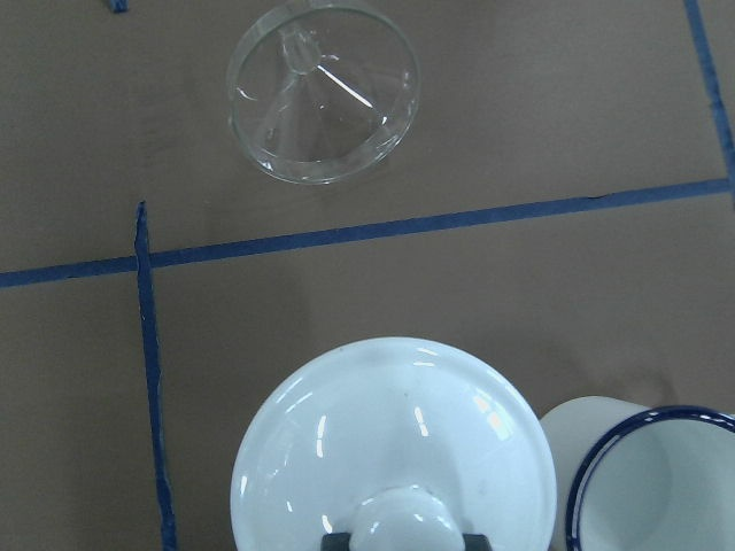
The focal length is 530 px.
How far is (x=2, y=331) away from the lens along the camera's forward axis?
1.120 feet

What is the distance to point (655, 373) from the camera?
343 mm

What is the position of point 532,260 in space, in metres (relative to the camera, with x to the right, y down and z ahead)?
(0.108, -0.012, 0.350)

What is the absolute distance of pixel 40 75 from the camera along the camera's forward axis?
0.361 meters

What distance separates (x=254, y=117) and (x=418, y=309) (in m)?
0.169

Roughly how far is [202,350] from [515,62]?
0.934 ft

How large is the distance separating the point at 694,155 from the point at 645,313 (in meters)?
0.114

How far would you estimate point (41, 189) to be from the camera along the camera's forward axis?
1.156ft

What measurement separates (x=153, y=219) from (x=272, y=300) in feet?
0.314

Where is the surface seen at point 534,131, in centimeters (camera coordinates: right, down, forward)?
(11.3, -9.9, 36.0)

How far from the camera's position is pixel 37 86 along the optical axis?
36.1 centimetres

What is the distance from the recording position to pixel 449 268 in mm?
350

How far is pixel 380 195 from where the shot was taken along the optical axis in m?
0.355

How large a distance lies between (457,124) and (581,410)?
199 millimetres

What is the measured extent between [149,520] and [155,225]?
0.613ft

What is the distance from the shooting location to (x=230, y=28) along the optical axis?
0.366 metres

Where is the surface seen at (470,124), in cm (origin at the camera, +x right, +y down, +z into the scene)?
(6.9, -10.4, 36.0)

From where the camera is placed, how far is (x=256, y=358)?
342 mm
